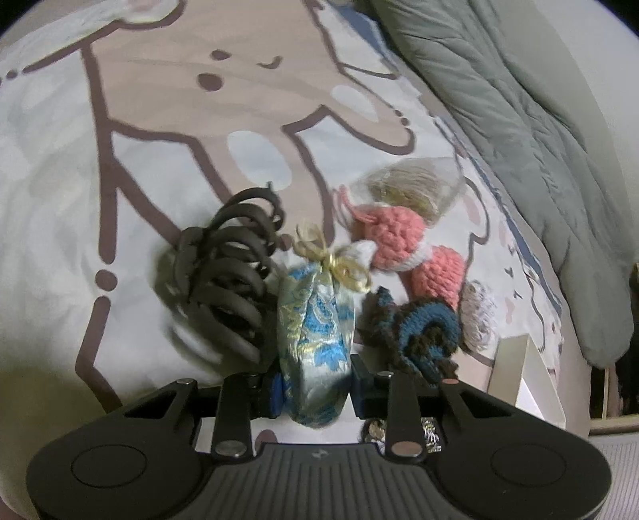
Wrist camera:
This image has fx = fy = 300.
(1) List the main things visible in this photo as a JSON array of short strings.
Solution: ["black gripper", "black coiled item", "shiny pouch with a gold ribbon", "pink and white crocheted item", "blue and brown crocheted item", "clear plastic packet", "open white box", "sheet with a cartoon drawing", "grey-green quilt"]
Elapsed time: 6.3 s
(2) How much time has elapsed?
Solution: 6.3 seconds
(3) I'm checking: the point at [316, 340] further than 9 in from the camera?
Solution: No.
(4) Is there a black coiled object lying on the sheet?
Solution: Yes, a black coiled object is lying on the sheet.
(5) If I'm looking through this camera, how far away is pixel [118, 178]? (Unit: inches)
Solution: 5.9
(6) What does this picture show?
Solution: A black gripper reaches over a bed sheet with a cartoon print, where a small group of items including a brocade pouch, a black coil and crocheted pieces is lying.
